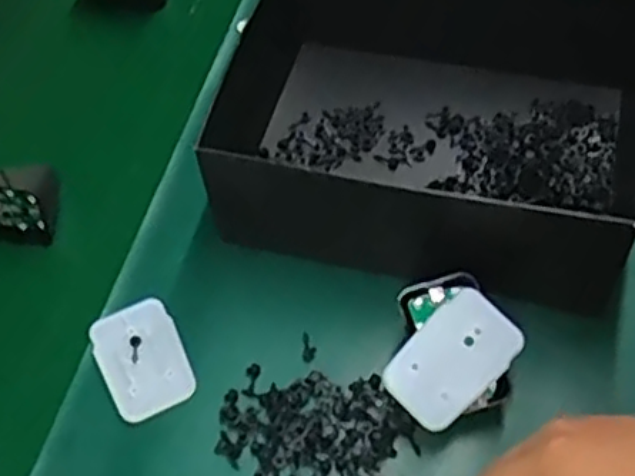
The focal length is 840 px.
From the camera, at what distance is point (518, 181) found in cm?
50.2

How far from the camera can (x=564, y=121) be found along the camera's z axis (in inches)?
21.47

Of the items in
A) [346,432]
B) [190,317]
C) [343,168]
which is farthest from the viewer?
[343,168]

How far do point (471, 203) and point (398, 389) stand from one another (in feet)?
0.330

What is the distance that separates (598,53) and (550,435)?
28.1 cm

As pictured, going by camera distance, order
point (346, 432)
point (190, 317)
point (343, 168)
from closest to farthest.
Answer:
1. point (346, 432)
2. point (190, 317)
3. point (343, 168)

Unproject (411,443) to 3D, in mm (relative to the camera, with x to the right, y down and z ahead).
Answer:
(48, 106, 433)

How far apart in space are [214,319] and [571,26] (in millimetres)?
287

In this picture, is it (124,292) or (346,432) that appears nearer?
(346,432)

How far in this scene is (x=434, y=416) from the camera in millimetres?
418

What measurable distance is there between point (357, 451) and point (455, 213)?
13.2 centimetres

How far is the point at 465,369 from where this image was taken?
424 millimetres

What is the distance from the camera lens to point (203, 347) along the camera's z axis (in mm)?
470

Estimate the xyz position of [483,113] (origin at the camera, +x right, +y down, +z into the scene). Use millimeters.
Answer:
(111, -84, 559)

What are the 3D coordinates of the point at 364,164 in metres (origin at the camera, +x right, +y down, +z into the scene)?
(0.030, -0.047, 0.539)

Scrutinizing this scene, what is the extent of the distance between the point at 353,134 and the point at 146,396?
0.709 ft

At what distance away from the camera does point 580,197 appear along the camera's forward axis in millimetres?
493

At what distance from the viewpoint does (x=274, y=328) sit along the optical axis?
478 millimetres

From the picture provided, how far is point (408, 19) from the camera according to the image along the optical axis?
561 mm

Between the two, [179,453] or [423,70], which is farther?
[423,70]

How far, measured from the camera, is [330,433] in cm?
43.5

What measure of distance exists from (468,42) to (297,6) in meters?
0.120

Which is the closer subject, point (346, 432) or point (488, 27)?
point (346, 432)
